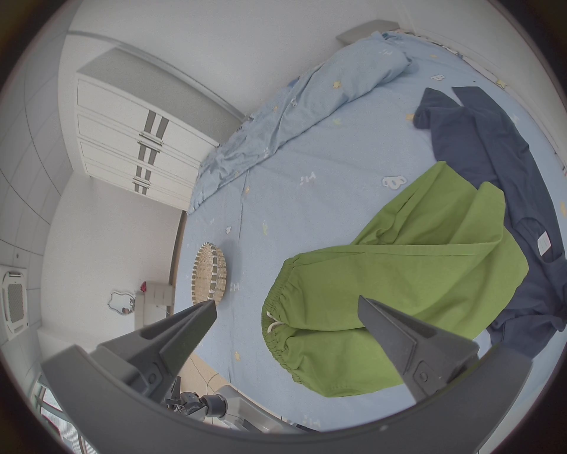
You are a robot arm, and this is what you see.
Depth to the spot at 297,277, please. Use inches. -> It's about 13.1 in away.
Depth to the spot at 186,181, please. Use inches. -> It's about 61.9 in away.
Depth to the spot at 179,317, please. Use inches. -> It's about 2.4 in away.
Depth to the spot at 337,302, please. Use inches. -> It's about 9.5 in away.
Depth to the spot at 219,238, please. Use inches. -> It's about 26.6 in away.
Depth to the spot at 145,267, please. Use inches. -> It's about 84.7 in away.
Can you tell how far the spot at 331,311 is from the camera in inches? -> Depth: 9.3 in.
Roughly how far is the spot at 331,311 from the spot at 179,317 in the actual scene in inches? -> It comes to 9.5 in.
